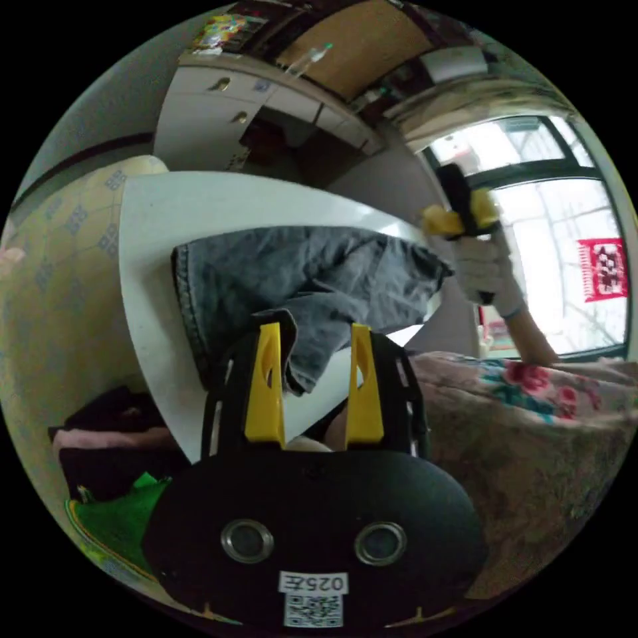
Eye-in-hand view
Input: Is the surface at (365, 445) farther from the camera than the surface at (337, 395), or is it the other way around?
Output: surface at (337, 395)
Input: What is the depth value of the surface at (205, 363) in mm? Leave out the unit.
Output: 176
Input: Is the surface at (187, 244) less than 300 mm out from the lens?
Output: yes
